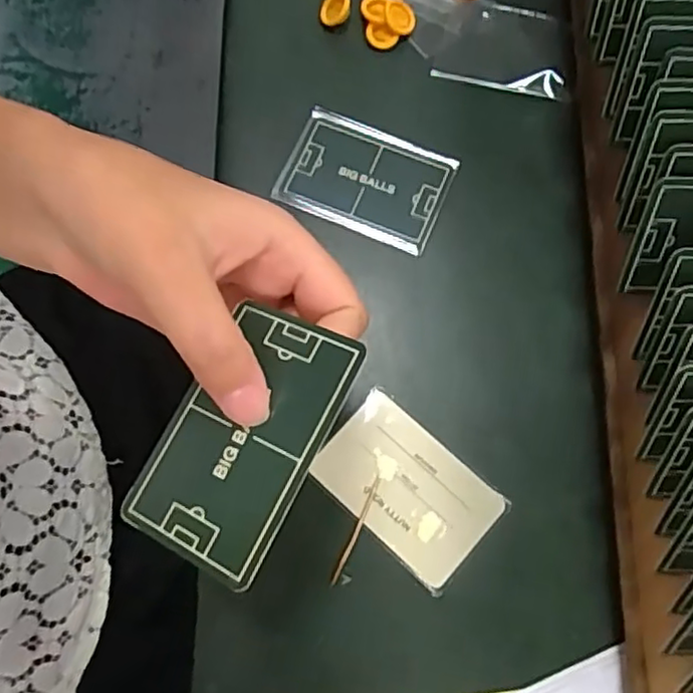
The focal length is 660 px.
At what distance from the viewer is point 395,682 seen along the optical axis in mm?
300

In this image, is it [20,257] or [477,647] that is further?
[477,647]

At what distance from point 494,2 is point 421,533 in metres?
0.312

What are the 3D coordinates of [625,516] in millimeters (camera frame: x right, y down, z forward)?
(125, 77, 296)

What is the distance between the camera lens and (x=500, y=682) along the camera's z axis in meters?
0.299

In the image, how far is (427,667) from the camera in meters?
0.301

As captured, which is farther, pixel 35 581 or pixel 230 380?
pixel 35 581

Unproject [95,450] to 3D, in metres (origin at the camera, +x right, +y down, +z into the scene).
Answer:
(-0.165, 0.069, 0.434)

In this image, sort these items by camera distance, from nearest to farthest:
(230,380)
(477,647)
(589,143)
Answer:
(230,380)
(477,647)
(589,143)

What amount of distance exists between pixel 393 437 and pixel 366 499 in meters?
0.033

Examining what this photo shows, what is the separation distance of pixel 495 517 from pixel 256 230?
184 mm

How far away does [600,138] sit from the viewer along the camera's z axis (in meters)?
0.339

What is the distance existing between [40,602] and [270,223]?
28.6 centimetres

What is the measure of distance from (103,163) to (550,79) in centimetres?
26.5

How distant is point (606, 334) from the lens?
0.313m

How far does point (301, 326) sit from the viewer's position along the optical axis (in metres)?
0.222

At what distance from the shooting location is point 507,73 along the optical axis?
0.379 meters

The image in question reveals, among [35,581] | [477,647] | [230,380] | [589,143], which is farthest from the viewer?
[35,581]

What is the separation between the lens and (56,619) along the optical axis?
390 mm

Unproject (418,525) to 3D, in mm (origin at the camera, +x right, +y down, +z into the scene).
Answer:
(34, 86, 316)

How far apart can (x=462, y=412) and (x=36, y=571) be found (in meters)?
0.260

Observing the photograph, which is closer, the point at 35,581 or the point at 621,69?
the point at 621,69

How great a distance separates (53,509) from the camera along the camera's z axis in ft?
1.293
